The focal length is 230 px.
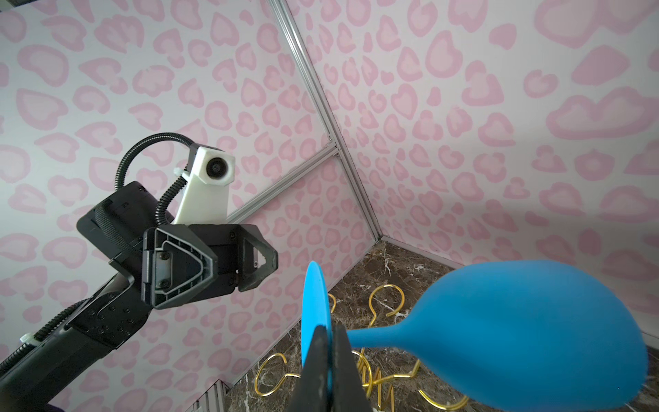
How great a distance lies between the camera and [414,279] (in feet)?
2.279

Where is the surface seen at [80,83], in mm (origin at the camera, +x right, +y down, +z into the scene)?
(-536, -251, 499)

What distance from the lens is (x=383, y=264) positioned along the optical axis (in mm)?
803

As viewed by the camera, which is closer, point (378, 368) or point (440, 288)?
point (440, 288)

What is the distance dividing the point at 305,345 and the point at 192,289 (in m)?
0.102

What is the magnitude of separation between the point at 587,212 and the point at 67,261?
104.1 cm

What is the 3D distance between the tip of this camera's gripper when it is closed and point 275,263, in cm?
11.7

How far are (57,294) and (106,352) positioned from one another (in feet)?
1.471

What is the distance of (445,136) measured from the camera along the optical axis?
0.505 m

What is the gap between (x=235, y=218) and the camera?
66.4cm

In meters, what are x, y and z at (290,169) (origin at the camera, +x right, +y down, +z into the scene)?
(-0.121, -0.117, 0.758)

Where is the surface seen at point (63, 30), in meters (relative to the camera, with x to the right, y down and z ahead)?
(-0.544, -0.343, 0.475)

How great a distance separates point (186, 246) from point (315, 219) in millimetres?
653

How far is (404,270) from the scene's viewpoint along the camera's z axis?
0.740 metres

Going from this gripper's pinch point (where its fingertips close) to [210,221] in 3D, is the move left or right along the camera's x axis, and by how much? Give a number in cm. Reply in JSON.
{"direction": "left", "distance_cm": 12.3}

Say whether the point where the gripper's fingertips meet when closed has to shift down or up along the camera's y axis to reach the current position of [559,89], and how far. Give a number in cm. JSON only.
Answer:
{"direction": "up", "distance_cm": 20.9}

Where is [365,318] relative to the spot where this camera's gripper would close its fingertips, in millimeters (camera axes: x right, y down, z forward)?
(110, 252, 573)

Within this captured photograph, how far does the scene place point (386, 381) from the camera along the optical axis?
20.35 inches

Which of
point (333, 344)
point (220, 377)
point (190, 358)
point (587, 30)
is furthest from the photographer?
point (220, 377)

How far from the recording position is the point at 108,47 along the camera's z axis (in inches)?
20.15

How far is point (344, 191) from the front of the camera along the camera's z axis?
2.878 feet

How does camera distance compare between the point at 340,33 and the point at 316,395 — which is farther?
the point at 340,33

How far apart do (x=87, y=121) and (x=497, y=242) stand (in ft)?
3.194

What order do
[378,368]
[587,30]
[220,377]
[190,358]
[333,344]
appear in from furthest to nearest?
[220,377] > [190,358] > [378,368] > [587,30] > [333,344]

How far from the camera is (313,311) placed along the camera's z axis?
0.362 ft

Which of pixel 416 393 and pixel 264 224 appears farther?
pixel 264 224

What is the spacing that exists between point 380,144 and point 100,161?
2.298ft
